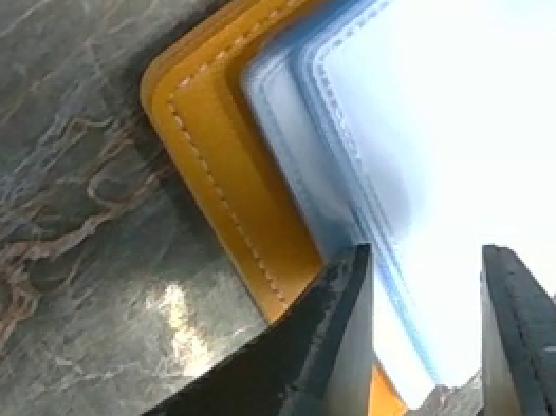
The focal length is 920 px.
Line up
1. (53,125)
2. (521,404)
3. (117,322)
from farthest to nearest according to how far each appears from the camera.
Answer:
(117,322) → (53,125) → (521,404)

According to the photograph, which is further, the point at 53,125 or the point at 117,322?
the point at 117,322

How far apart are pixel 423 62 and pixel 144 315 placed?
0.055m

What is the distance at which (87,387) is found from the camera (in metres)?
0.139

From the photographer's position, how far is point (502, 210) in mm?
165

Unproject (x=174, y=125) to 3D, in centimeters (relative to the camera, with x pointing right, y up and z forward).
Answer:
(-1.3, 1.1, 11.9)

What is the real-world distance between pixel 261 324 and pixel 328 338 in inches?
2.06

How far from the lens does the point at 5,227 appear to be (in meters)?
0.118

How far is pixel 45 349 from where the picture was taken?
0.131m

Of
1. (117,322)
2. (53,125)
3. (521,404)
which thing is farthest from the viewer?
(117,322)

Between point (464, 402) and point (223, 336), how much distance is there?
0.084 meters

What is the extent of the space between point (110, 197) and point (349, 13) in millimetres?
39

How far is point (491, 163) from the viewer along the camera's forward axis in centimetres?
15.6

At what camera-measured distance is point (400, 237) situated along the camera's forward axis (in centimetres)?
15.1

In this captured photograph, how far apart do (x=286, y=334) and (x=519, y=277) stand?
0.036 m

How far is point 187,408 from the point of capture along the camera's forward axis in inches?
3.43

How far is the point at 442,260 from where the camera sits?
162 mm

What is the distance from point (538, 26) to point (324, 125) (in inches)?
1.75

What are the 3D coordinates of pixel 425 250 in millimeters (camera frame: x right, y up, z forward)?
(26, -7, 156)

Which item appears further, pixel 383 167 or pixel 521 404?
pixel 383 167

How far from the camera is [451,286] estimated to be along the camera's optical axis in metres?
0.167

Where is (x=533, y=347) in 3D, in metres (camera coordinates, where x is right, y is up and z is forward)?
(0.028, -0.015, 0.097)
